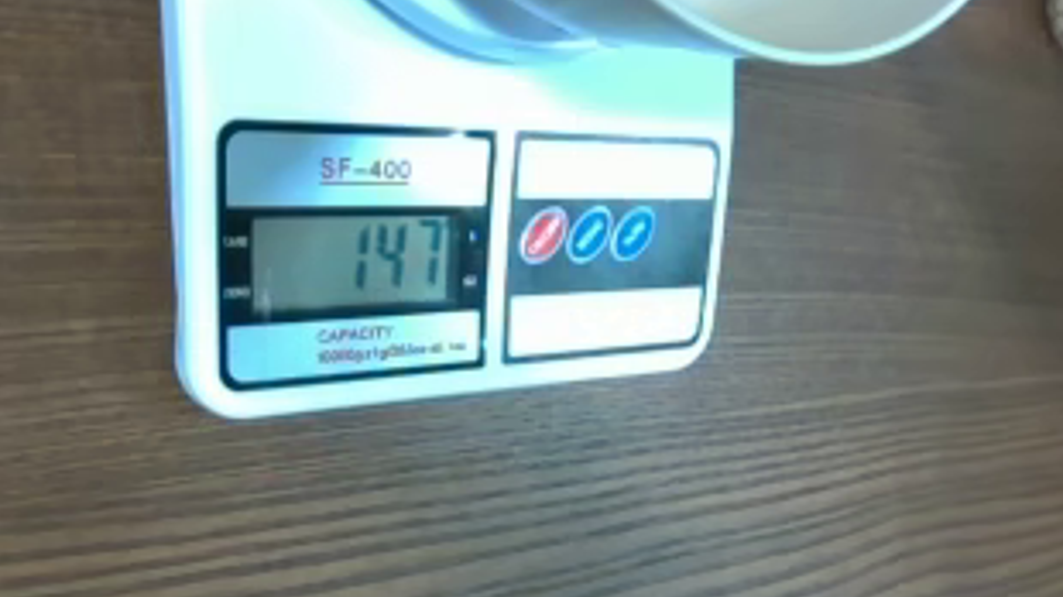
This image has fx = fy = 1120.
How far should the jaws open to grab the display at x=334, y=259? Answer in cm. 1.9 cm
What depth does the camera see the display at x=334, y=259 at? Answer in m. 0.241 m
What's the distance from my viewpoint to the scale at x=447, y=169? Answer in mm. 251 mm
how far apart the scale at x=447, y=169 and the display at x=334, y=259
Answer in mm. 34 mm
